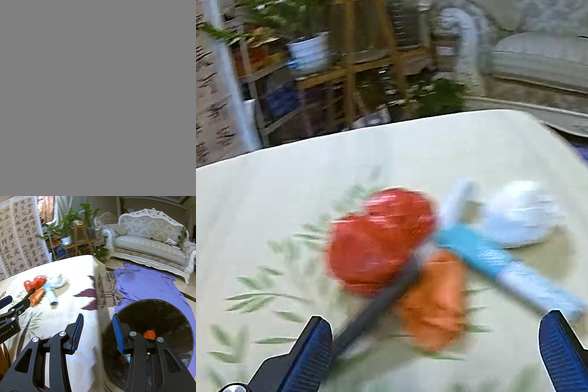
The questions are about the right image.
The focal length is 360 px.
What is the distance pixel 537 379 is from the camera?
0.14m

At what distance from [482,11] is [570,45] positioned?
427mm

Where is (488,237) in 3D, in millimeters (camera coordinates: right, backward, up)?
(56, -201, -24)

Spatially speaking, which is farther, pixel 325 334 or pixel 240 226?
pixel 240 226

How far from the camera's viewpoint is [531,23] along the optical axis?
1817 millimetres

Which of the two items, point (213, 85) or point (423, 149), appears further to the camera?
point (213, 85)

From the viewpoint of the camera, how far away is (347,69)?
1254mm

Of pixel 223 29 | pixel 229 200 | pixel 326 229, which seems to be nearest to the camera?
pixel 326 229

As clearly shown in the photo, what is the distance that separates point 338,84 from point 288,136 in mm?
335

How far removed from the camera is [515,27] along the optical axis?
170.7 cm

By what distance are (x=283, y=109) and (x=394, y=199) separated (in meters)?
1.43

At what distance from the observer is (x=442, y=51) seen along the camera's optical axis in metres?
2.61

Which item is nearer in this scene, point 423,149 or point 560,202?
point 560,202

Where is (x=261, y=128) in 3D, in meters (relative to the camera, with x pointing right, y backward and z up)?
(-0.544, -1.381, 0.282)

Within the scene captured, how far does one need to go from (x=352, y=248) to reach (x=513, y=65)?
1.53m

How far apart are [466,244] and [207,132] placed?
1061 millimetres

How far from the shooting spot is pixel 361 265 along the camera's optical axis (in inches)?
6.75

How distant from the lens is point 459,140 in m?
0.34

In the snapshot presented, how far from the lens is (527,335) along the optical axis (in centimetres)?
15.5

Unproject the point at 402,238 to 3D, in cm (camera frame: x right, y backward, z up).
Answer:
(0.6, -18.0, -2.2)

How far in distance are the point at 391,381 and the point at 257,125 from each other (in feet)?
4.44

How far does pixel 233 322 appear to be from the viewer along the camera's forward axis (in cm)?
19.0

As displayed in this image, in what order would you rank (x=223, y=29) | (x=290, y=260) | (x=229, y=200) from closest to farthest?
(x=290, y=260) → (x=229, y=200) → (x=223, y=29)
